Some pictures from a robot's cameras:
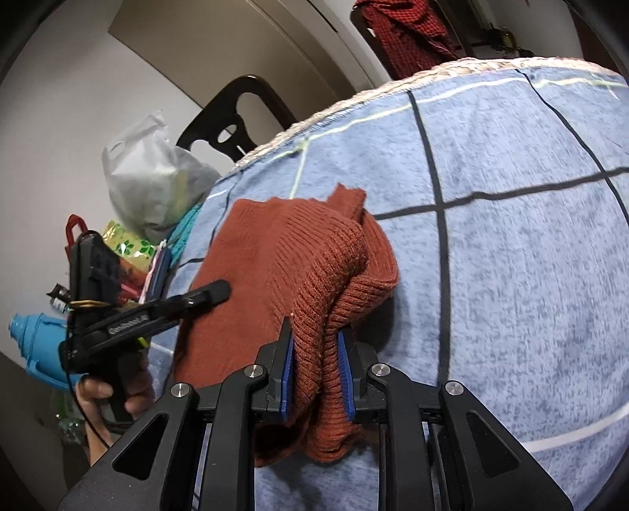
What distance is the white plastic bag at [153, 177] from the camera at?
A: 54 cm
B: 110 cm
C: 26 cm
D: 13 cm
A
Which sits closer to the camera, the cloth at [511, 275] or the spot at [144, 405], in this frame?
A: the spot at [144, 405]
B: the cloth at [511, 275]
B
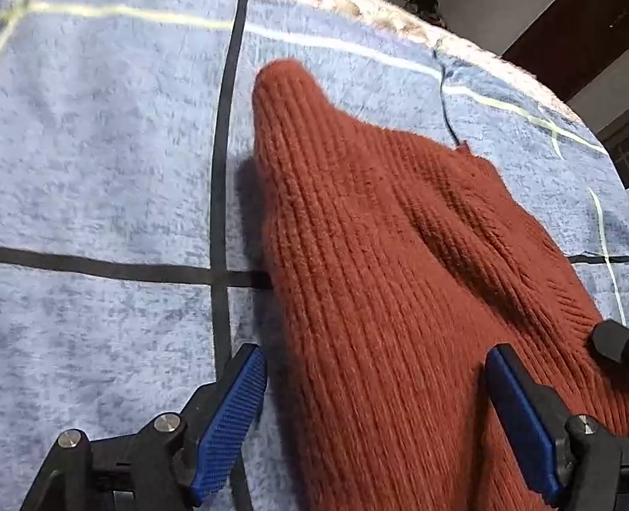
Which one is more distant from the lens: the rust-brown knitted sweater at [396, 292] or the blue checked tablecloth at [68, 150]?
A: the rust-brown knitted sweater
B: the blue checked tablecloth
B
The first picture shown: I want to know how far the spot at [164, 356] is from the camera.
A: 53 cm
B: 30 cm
B
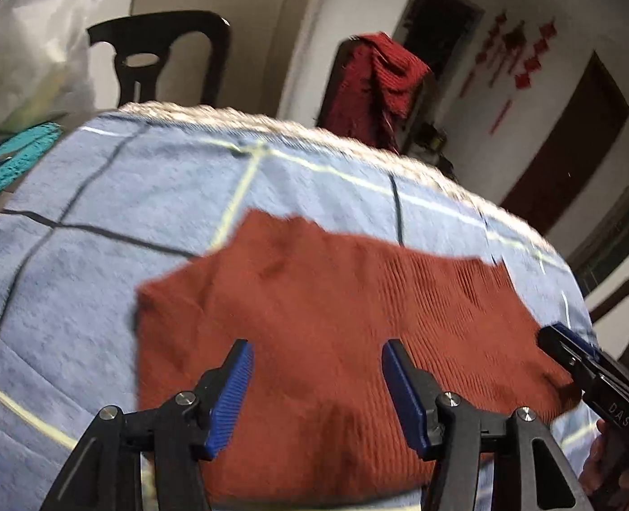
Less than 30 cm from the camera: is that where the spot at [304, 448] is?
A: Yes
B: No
A
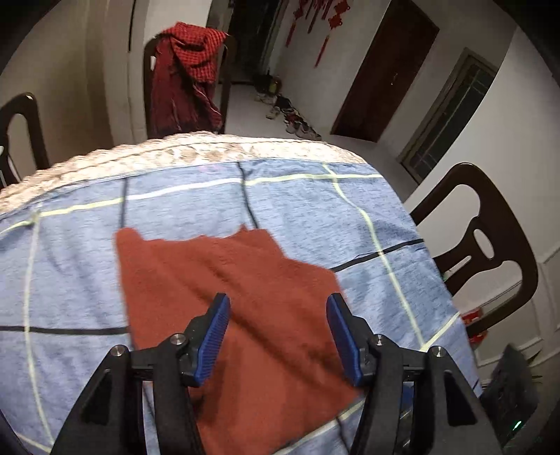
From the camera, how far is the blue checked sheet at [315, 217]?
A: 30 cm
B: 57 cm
A
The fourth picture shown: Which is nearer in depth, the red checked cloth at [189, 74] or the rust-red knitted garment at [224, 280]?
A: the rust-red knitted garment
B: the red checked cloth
A
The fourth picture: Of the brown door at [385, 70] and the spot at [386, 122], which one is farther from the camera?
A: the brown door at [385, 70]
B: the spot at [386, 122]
B
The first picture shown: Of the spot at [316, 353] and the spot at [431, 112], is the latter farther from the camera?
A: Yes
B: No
A
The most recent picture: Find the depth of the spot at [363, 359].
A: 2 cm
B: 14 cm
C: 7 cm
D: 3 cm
C
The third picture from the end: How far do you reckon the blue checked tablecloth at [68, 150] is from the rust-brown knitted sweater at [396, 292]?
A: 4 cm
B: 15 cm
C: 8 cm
B
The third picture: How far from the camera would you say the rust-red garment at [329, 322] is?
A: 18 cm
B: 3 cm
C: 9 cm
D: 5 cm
A
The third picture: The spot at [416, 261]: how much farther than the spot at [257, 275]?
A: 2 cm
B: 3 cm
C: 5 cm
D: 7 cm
D
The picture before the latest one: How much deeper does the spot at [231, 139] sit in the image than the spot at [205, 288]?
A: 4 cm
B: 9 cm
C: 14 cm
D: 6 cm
C
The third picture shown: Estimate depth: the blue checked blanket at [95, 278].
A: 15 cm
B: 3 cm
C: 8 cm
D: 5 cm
A
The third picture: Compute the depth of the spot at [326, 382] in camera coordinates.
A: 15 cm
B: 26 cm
A
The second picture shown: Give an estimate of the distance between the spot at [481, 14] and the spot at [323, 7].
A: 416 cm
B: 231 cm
B
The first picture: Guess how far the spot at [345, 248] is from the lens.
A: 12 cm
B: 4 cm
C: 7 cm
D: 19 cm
A
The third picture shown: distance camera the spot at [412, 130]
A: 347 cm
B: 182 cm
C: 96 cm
C
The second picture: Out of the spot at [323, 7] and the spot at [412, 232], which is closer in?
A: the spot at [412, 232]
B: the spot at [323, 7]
A
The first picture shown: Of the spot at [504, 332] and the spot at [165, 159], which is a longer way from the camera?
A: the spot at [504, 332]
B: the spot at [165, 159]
B
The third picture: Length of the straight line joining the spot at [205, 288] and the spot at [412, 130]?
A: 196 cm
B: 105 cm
B
